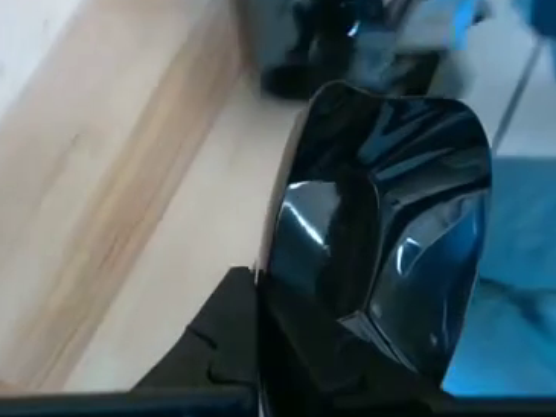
The real-world distance between the spot at (383, 216) and the spot at (194, 136) is approximately 12.0 centimeters.
Measured from the camera, the spot at (242, 308) is 8.4 centimeters away.
Relative to the camera, the spot at (238, 125) sits at a depth of 23.5 centimeters.
Relative to the camera, the spot at (58, 282) sits at a depth of 18.6 centimeters.
